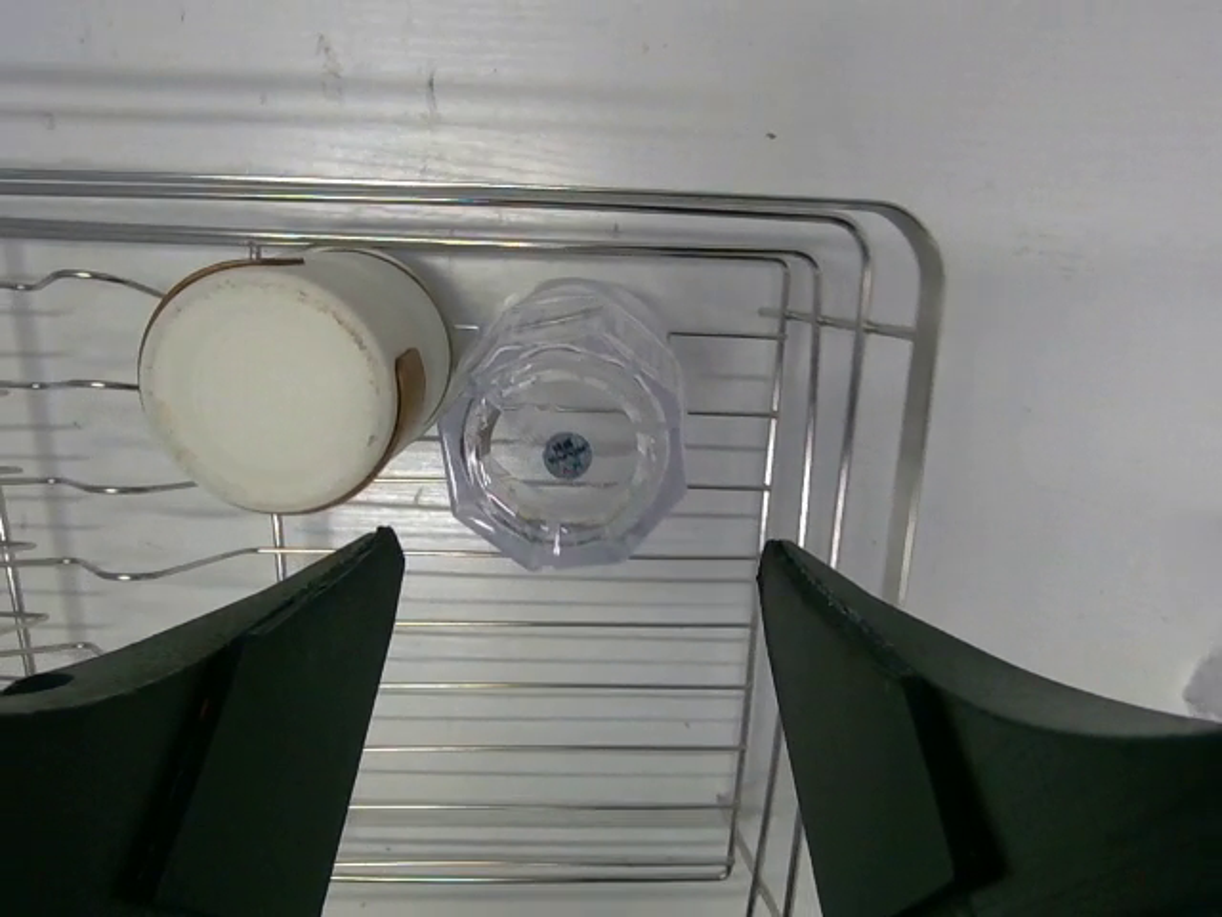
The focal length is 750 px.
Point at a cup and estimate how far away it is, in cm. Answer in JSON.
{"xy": [291, 371], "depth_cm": 18.9}
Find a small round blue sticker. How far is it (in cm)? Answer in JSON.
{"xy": [566, 453], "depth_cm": 19.5}
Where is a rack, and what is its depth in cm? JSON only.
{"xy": [575, 730], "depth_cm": 34.9}
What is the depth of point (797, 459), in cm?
31.8
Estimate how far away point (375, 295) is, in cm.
20.7
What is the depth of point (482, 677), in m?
0.340
